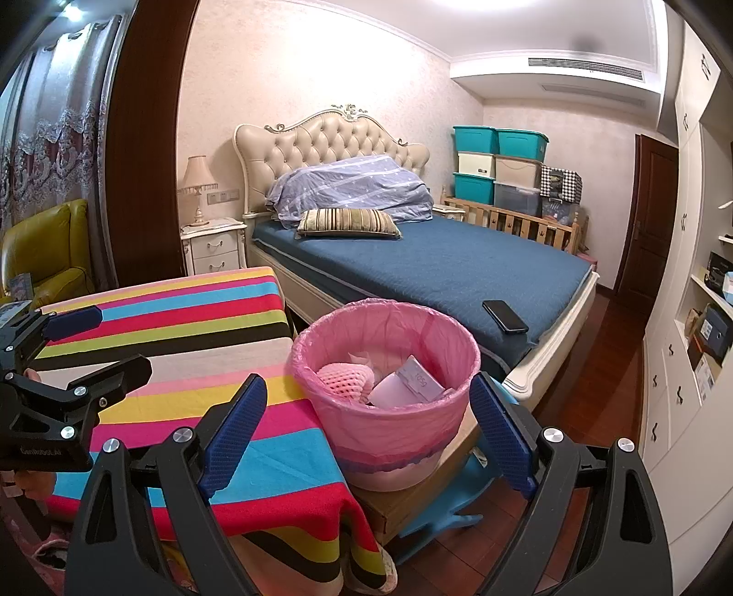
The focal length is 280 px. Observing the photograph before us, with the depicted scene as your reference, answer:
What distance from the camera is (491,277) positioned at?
104.9cm

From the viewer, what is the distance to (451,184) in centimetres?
339.2

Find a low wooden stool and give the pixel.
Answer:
(439, 477)

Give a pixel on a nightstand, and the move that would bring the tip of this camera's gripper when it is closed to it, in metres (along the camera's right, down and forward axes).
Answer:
(212, 252), offset (-1.010, -0.359, 1.481)

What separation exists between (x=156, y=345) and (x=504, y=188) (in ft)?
11.056

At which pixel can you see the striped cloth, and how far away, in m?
(183, 330), 0.386 m

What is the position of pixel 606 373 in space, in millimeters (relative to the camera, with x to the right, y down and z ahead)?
(1619, 485, 1376)

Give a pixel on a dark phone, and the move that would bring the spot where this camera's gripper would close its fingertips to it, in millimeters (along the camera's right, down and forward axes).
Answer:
(504, 316), offset (379, 1, 604)

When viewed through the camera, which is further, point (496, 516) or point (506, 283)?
point (506, 283)

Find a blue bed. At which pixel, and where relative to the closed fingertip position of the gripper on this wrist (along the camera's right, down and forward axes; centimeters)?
(435, 266), offset (27.3, -18.6, 100.4)

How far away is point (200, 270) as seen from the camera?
1.589 metres

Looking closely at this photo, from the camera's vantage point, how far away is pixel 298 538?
0.581 feet

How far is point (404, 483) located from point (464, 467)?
37.5 cm

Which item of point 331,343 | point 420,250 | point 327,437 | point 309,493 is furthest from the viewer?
point 420,250

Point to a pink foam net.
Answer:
[341, 383]

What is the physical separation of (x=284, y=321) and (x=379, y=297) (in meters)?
0.599

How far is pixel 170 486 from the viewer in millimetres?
46

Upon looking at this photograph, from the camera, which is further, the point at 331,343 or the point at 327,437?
the point at 331,343

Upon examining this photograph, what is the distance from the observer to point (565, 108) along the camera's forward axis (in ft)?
7.793

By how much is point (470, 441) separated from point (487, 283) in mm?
612

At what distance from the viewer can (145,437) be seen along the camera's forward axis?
200mm

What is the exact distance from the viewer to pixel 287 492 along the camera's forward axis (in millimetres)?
188

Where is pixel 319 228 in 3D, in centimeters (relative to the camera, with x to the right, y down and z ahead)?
(-26.4, -39.4, 144.4)
